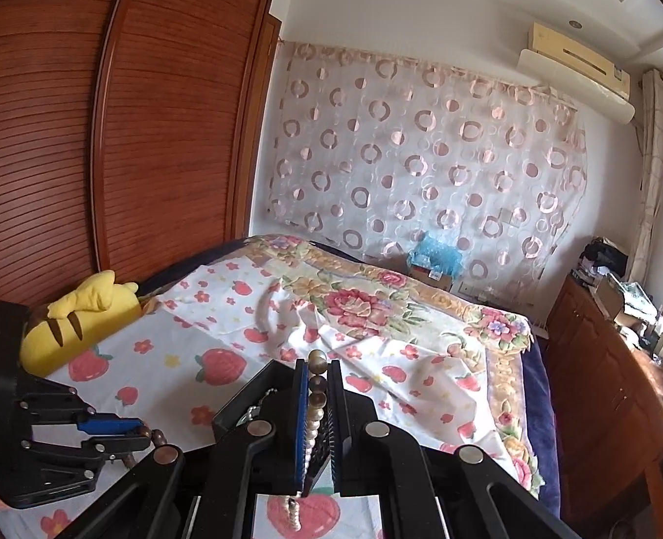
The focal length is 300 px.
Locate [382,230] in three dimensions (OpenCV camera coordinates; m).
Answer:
(0.364, -0.276, 2.114)

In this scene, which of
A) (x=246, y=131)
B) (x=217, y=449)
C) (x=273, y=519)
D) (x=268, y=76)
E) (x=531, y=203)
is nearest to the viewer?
(x=217, y=449)

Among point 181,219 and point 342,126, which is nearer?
point 181,219

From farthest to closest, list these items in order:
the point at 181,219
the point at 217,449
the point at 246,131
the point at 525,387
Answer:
1. the point at 246,131
2. the point at 181,219
3. the point at 525,387
4. the point at 217,449

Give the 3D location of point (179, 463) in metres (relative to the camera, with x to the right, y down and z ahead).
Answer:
(-0.038, 0.048, 0.057)

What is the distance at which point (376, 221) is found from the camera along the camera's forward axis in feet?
6.907

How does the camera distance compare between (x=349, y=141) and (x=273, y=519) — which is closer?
(x=273, y=519)

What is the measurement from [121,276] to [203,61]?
33.65 inches

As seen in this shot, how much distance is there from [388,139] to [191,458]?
6.855 ft

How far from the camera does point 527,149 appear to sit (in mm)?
1535

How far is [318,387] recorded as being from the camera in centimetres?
11.1

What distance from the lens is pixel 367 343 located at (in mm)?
943

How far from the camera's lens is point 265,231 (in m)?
2.460

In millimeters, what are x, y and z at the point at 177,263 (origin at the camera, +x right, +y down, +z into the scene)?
(-613, -35, 1094)

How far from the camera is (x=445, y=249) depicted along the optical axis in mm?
1961

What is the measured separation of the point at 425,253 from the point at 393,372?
1308 millimetres

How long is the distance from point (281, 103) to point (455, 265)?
1.727 metres

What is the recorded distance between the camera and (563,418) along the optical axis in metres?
1.096

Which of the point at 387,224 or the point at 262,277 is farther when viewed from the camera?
the point at 387,224

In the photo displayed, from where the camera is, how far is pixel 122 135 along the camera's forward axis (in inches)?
27.63

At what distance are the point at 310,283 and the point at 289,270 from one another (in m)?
0.116

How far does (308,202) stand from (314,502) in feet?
7.014

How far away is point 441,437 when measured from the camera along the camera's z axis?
0.596m
